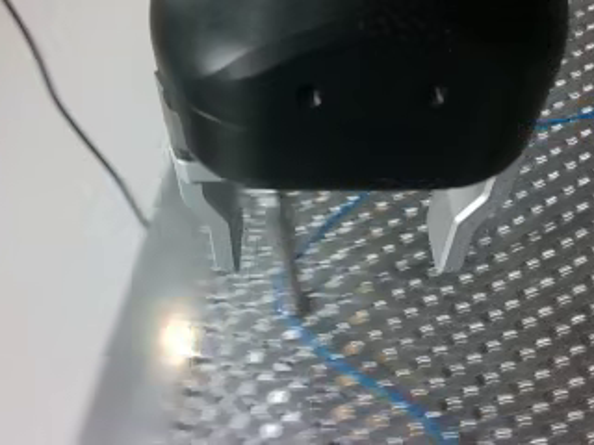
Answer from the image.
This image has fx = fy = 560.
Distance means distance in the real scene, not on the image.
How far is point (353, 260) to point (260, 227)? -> 6.7 centimeters
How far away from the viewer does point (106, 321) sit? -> 36.4 centimeters
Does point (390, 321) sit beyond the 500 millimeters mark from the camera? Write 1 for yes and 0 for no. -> 0
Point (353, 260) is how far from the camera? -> 37.3 centimeters
